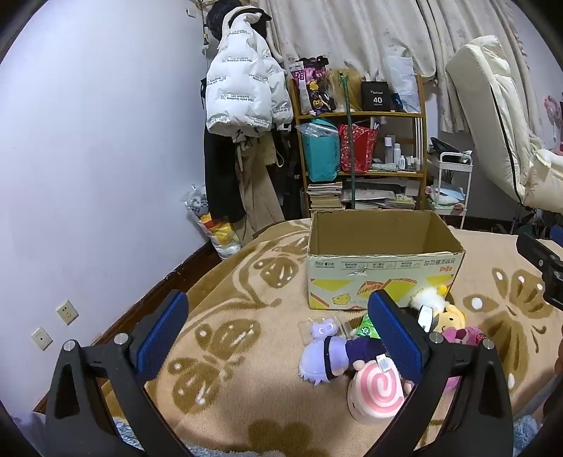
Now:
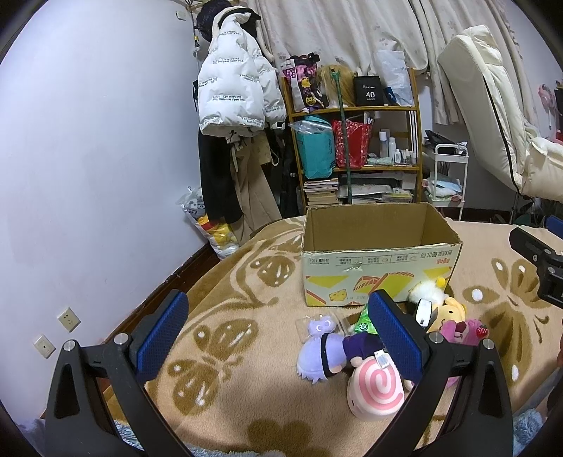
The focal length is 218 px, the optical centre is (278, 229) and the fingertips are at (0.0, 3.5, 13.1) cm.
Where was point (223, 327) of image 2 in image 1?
[225, 326]
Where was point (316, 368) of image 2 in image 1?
[319, 370]
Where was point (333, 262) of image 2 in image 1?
[338, 266]
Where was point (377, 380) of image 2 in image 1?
[378, 383]
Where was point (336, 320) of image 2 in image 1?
[338, 323]
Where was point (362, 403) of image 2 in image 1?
[363, 406]
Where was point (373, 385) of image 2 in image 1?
[374, 388]
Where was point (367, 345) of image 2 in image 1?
[370, 349]
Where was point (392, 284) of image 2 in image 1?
[395, 289]
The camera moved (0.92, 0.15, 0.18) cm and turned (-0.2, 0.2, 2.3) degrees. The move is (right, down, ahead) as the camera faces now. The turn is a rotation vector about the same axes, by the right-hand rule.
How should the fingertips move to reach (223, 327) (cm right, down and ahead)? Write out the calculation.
Same point in image 1: (225, 326)
Lens distortion: small
Corrected for the turn = (225, 326) rotated by (0.2, -0.2, -2.3) degrees = (228, 327)
Disparity in x = 228 − 223 = 5 px, too small to triangulate
Estimated depth ≈ 34.3 cm
Right of the camera ≈ -9.5 cm
Down from the camera ≈ 17.0 cm
From the fingertips = (right, down, depth) − fingertips = (-9.5, 17.0, 34.3) − (0.0, 3.5, 13.1) = (-9.5, 13.5, 21.2) cm
Between the fingers? no
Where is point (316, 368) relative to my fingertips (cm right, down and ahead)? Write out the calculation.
Same point in image 1: (319, 370)
Lens distortion: too large to triangulate
Estimated depth ≈ 20.7 cm
Right of the camera ≈ 4.3 cm
Down from the camera ≈ 15.7 cm
From the fingertips = (right, down, depth) − fingertips = (4.3, 15.7, 20.7) − (0.0, 3.5, 13.1) = (4.3, 12.2, 7.6) cm
Between the fingers? no
